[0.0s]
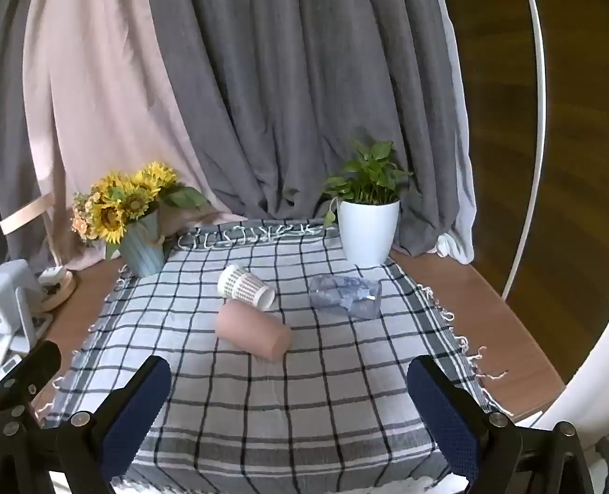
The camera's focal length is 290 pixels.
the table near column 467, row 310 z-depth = 49.5cm.
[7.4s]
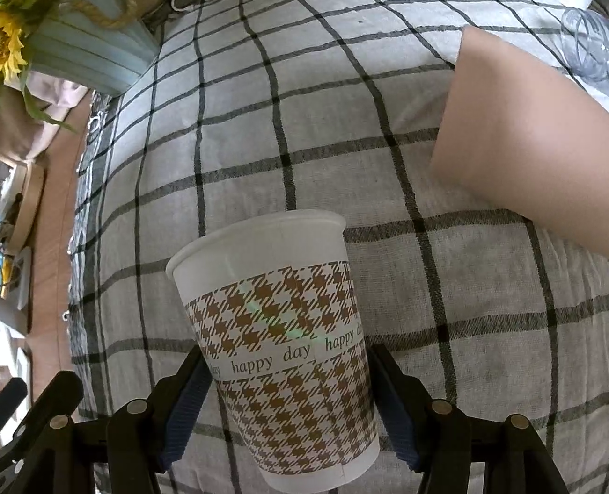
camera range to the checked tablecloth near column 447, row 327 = 11.3cm.
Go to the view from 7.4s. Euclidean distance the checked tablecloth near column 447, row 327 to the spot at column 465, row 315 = 1.0cm.
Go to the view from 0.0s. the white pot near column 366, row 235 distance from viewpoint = 59.8cm.
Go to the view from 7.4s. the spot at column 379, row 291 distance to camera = 12.7cm.
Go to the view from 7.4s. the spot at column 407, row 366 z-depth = 11.5cm.
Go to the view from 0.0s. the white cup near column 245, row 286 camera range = 50.9cm.
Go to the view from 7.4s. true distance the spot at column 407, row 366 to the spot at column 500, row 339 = 4.6cm.
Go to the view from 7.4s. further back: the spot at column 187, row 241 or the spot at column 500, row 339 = The spot at column 187, row 241.
